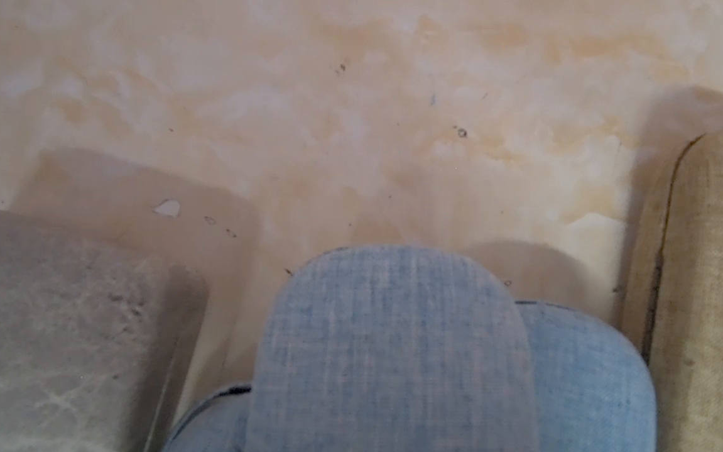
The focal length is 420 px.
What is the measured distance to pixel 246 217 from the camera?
0.446ft

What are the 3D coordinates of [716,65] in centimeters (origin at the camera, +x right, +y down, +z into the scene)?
(13.4, -5.7, 15.5)

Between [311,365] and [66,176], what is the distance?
0.337ft

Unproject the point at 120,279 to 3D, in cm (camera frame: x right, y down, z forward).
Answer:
(-5.5, 1.2, 9.9)

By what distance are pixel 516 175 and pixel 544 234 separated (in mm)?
22

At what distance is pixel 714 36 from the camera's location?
0.511 ft

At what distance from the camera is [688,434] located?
10.8cm

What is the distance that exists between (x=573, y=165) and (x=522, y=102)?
2.7cm

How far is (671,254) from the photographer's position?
12.6 centimetres

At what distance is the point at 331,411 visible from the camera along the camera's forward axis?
7.6 cm

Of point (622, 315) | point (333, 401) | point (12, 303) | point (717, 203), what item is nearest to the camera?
point (333, 401)

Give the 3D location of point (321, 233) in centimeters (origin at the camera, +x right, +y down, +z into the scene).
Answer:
(-1.2, 0.3, 13.7)

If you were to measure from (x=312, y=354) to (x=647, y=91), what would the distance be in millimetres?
151

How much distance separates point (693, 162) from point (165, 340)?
0.16 m

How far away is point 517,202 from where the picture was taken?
14.3cm

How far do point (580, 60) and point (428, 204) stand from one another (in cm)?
7.5

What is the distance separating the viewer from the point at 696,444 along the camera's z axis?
107mm

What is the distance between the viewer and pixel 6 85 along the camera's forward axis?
5.29 inches

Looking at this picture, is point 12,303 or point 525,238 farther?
point 525,238

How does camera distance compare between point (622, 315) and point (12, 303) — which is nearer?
point (12, 303)

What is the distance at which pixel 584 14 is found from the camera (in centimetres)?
15.2

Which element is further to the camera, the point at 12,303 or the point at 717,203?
the point at 717,203

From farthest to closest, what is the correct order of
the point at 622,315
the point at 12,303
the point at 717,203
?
the point at 622,315, the point at 717,203, the point at 12,303
